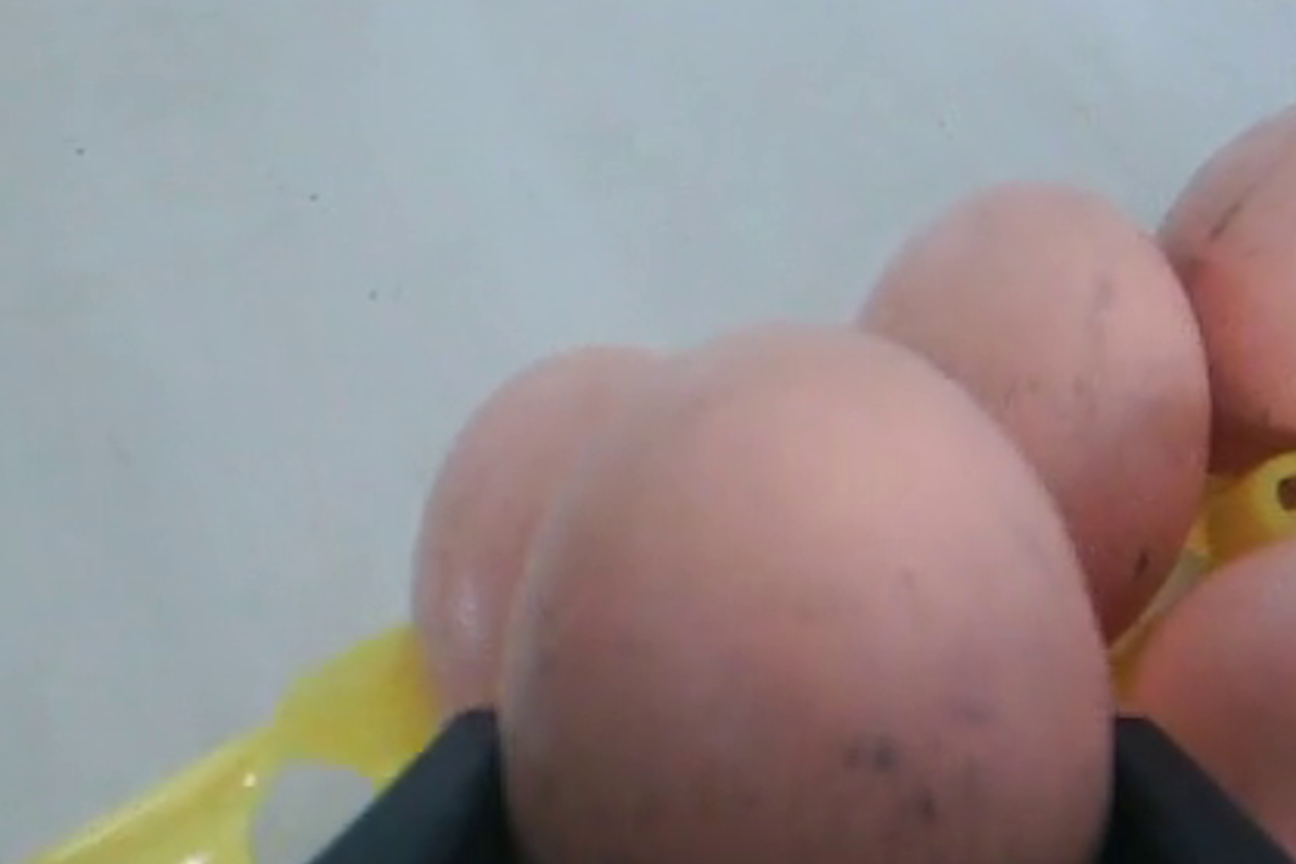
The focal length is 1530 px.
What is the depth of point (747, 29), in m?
0.32
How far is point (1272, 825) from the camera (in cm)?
12.7
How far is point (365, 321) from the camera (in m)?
0.27
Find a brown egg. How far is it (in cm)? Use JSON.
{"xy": [809, 710], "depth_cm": 9.0}
